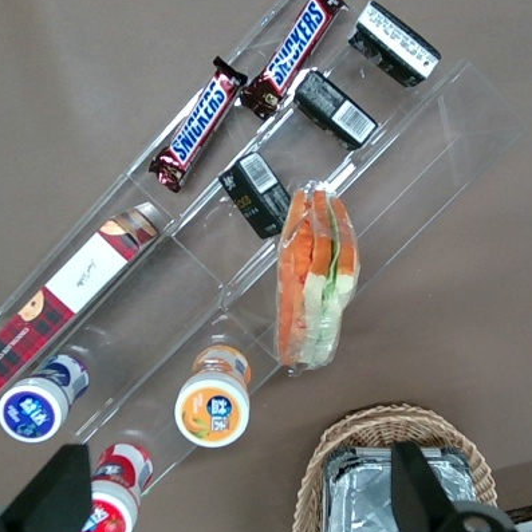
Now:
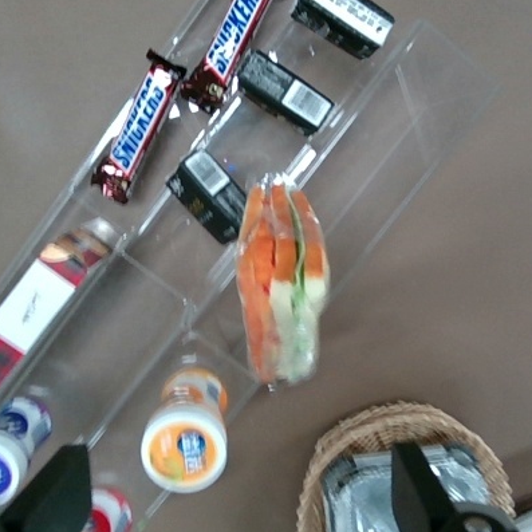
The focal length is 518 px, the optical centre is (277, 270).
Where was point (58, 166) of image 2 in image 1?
[121, 151]
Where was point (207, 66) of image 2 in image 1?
[266, 76]
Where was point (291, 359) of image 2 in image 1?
[313, 347]
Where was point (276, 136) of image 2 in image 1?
[321, 146]
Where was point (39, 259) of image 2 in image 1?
[98, 231]
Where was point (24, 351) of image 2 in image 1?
[75, 311]
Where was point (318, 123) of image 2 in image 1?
[362, 141]
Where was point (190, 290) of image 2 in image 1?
[227, 276]
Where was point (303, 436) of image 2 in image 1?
[311, 423]
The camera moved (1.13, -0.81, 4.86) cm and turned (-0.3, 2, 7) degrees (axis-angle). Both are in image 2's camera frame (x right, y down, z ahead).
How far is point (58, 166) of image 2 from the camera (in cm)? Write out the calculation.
Same point in image 1: (121, 151)
Lens distortion: small
With the camera's turn undone = (121, 151) rotated by (0.3, -2, -7) degrees = (87, 168)
Shift in x = 87 - 58 = 29 px
Pixels from centre = 87 - 277 = -190 px
Depth = (focal length · move right - pixels from centre · move ahead) / shift = (518 · 1.13 - (-190) · 4.86) / 29 = (585.34 - (-923.4)) / 29 = 1508.74 / 29 = 52.0 cm
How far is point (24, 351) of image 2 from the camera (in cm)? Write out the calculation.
Same point in image 1: (75, 311)
Lens distortion: small
With the camera's turn undone = (75, 311) rotated by (0.3, -2, -7) degrees = (61, 335)
Shift in x = 61 - 24 = 37 px
Pixels from centre = 61 - 277 = -216 px
Depth = (focal length · move right - pixels from centre · move ahead) / shift = (518 · 1.13 - (-216) · 4.86) / 37 = (585.34 - (-1049.76)) / 37 = 1635.1 / 37 = 44.2 cm
